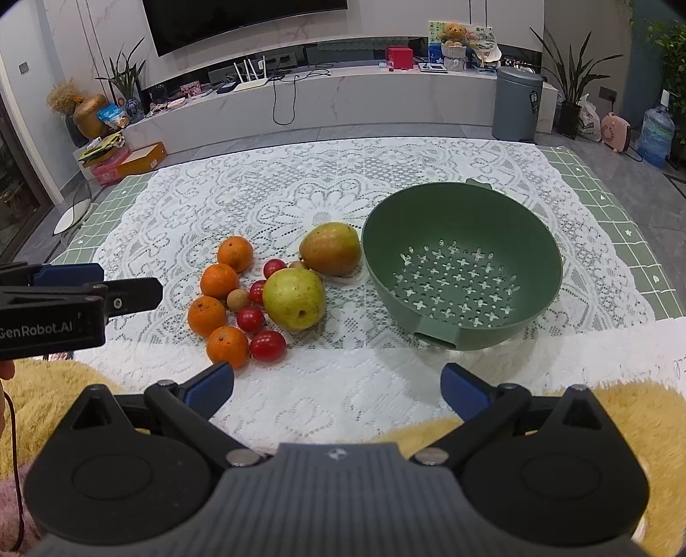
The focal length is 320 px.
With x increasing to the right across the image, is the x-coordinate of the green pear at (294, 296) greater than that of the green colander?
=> No
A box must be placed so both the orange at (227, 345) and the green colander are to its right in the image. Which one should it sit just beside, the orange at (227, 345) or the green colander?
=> The orange
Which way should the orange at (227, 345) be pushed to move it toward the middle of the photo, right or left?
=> Right
